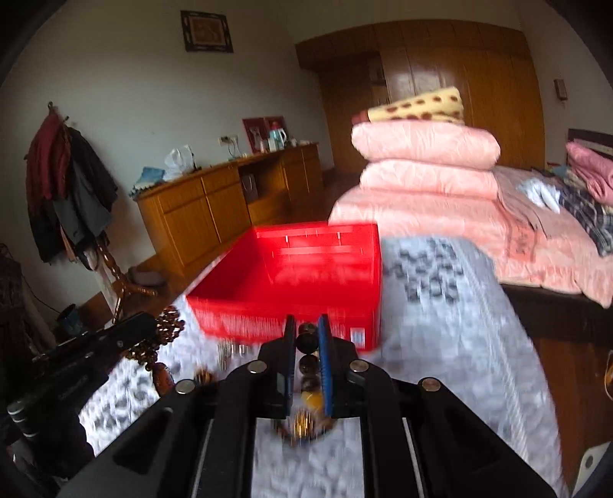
Work out how far the point at <282, 342> is from the camera's viewpoint. In cm, please. Answer: 10.0 centimeters
The point at <397, 374> is how far from the camera? In cm, please. Answer: 21.2 centimeters
Please identify which of the point at <187, 323> and the point at <465, 198> is nearest the camera. Answer: the point at <187, 323>
please estimate depth for the point at <308, 134>
In cm, please. Answer: 338.3 centimeters
For this image, is the point at <176, 217> less than 300 centimeters away from the camera? Return a boolean. Answer: true
At what distance from the camera does the point at <269, 296> appear? In cm, please. Answer: 37.4 centimeters
